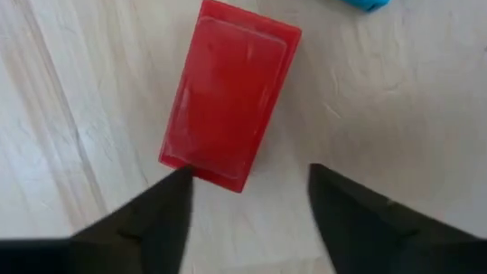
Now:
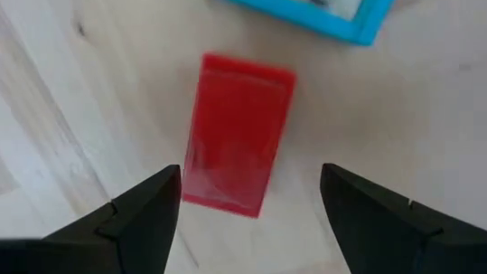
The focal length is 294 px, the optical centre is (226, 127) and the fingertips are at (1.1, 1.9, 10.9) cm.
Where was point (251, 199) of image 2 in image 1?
[237, 168]
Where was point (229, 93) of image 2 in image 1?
[223, 43]
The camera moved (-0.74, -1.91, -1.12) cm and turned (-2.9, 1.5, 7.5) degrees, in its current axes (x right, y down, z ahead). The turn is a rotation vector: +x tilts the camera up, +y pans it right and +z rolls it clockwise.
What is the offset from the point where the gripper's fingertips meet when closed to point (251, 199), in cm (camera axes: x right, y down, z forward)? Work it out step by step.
Match in image 1: (237, 168)
Lens distortion: small
Without the rotation = (237, 168) rotated by (2.9, -1.5, -7.5) degrees = (234, 152)
Shift in y = 152 - 199 = -47 px
Pixels from centre = 152 - 127 = 25 px
Depth = (focal length * move down - pixels from centre * move ahead) / shift = (294 * (-1.91) - 25 * (-1.12)) / (-47) = (-561.54 - (-28)) / (-47) = -533.54 / (-47) = 11.4 cm
Right of the camera = (x - centre x) * depth / focal length = (251 - 226) * 11.4 / 294 = 1.0 cm
Down from the camera = (y - centre y) * depth / focal length = (199 - 127) * 11.4 / 294 = 2.8 cm
From the fingertips = (right, down, depth) - fingertips = (1.0, 2.8, 11.4) - (1.1, 1.9, 10.9) = (-0.1, 0.9, 0.5) cm
Between the fingers? maybe
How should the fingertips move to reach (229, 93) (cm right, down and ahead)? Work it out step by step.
Match in image 1: (223, 43)
Lens distortion: small
Without the rotation = (223, 43) rotated by (2.9, -1.5, -7.5) degrees = (203, 28)
Shift in y = 28 - 93 = -65 px
Pixels from centre = 28 - 127 = -99 px
Depth = (focal length * move down - pixels from centre * move ahead) / shift = (294 * (-1.91) - (-99) * (-1.12)) / (-65) = (-561.54 - 110.88) / (-65) = -672.42 / (-65) = 10.3 cm
Right of the camera = (x - centre x) * depth / focal length = (229 - 226) * 10.3 / 294 = 0.1 cm
Down from the camera = (y - centre y) * depth / focal length = (93 - 127) * 10.3 / 294 = -1.2 cm
From the fingertips = (right, down, depth) - fingertips = (0.1, -1.2, 10.3) - (1.1, 1.9, 10.9) = (-1.0, -3.1, -0.6) cm
Between the fingers? no
